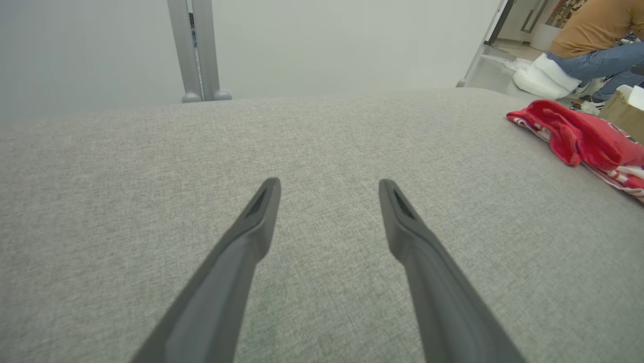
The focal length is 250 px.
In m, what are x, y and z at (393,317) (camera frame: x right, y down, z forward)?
(0.036, 0.071, 0.120)

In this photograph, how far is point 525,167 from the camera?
252 millimetres

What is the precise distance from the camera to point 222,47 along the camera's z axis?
1.738 ft

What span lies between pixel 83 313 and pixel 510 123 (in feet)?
1.551

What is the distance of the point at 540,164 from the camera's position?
26.5 cm

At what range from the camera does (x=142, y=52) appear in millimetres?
466

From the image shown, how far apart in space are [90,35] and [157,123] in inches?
14.78

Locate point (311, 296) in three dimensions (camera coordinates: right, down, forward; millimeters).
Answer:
(-5, 61, 121)

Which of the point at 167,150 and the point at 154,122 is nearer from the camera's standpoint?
the point at 167,150

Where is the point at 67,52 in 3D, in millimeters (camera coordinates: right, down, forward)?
(-451, -215, 410)

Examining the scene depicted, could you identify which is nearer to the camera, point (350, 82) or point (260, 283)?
point (260, 283)

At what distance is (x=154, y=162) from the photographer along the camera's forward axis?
0.178 m

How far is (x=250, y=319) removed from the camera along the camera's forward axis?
10.9cm

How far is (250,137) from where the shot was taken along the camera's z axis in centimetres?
21.9

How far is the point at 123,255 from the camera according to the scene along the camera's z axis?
12.2 cm

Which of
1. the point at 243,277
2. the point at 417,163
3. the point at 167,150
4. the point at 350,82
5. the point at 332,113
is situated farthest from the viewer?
the point at 350,82

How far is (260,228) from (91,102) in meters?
0.610

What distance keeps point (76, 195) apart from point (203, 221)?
0.083m

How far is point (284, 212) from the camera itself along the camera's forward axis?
0.518 feet

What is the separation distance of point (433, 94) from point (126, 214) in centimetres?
44.7

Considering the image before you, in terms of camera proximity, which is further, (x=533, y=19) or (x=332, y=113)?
(x=533, y=19)

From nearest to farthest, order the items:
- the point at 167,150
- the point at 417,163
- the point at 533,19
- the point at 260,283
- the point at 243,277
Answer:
1. the point at 243,277
2. the point at 260,283
3. the point at 167,150
4. the point at 417,163
5. the point at 533,19

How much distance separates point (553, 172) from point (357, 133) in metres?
0.218
